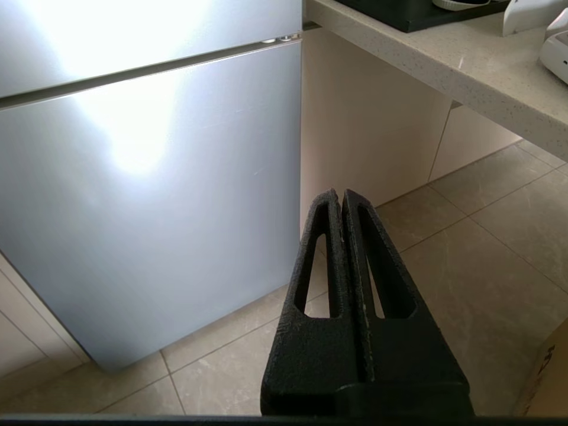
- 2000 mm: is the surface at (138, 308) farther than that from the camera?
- no
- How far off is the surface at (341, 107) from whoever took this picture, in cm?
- 101.2 cm
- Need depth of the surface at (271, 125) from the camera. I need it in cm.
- 82.7 cm
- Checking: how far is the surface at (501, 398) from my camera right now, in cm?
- 101.1 cm
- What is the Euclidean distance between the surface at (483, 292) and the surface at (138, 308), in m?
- 1.066 m
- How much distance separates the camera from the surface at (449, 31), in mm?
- 605 mm
